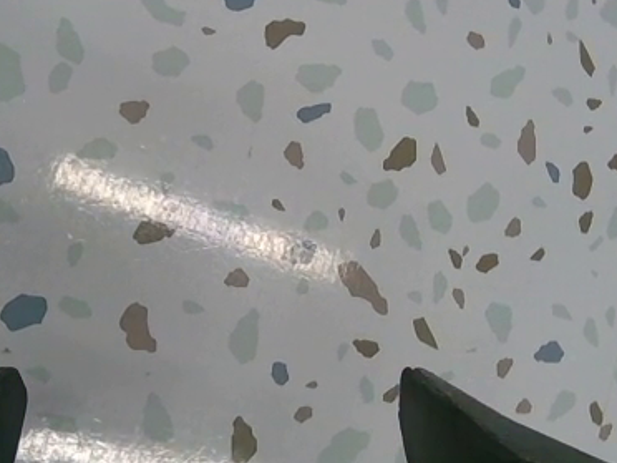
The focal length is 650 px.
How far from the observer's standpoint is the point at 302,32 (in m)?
0.27

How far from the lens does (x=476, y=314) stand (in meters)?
0.31

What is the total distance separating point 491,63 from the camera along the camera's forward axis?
315mm

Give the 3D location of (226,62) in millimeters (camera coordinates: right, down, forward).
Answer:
(-32, -65, 251)

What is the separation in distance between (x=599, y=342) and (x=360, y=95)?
0.18m

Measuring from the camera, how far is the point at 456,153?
303mm

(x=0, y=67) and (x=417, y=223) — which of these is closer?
(x=0, y=67)

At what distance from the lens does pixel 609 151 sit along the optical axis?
1.152 feet

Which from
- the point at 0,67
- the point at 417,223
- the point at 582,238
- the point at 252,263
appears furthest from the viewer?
the point at 582,238

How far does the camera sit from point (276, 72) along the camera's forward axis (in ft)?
0.86

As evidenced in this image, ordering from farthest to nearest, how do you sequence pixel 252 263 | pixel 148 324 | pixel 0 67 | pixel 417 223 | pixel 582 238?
pixel 582 238 > pixel 417 223 > pixel 252 263 > pixel 148 324 > pixel 0 67

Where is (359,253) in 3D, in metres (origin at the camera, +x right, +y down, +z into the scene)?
(0.021, 0.009, 0.278)

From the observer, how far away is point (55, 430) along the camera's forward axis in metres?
0.22

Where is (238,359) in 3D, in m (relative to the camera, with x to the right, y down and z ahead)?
(-0.028, 0.050, 0.250)

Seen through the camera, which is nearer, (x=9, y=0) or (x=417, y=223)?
(x=9, y=0)

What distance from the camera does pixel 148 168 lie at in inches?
9.26

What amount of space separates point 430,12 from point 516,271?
0.13 meters

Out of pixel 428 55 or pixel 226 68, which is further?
pixel 428 55

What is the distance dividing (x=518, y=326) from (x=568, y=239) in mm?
53

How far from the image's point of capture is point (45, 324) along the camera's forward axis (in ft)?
0.71

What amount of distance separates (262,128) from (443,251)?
102 millimetres

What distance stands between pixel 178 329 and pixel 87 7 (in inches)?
4.73

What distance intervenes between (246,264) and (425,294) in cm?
8.8
